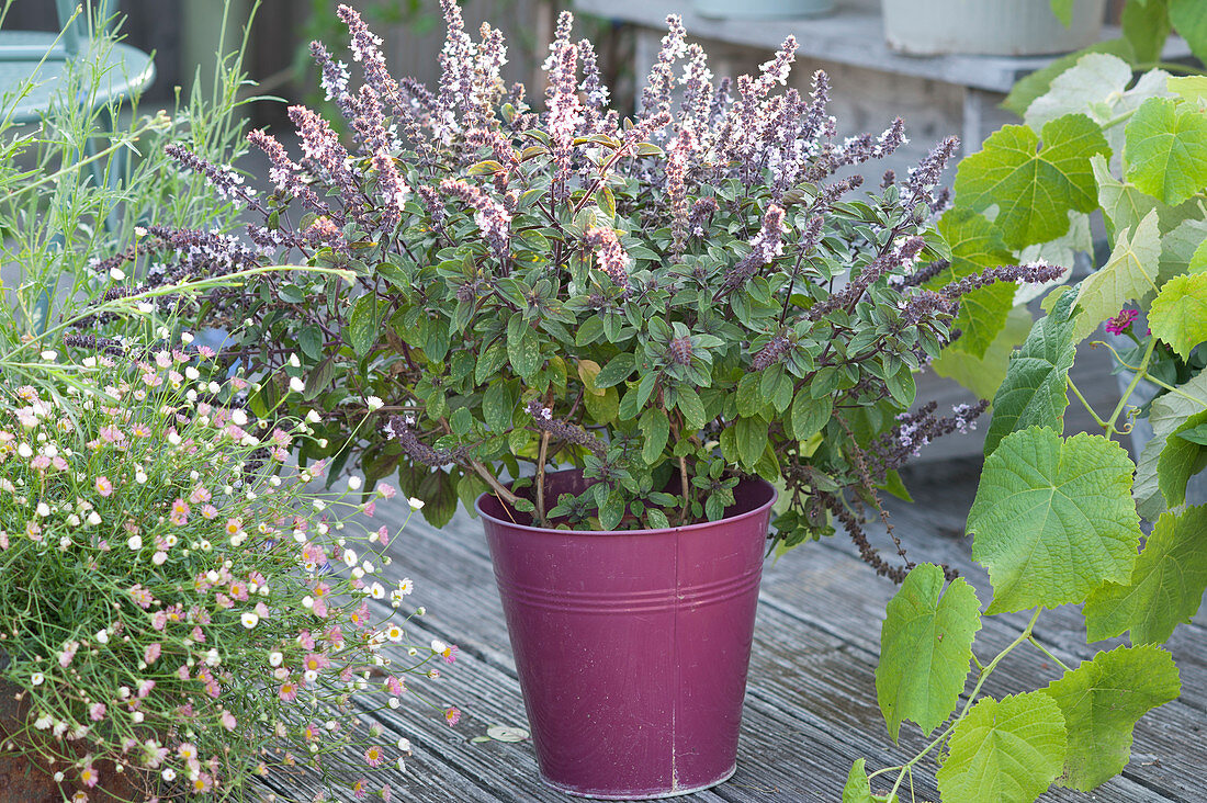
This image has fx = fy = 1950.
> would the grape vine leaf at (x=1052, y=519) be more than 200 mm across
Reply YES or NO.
NO
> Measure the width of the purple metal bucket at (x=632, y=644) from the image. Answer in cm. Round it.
23 cm
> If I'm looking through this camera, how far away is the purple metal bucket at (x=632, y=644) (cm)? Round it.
134 cm
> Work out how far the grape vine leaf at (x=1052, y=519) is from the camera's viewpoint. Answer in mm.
1243 mm
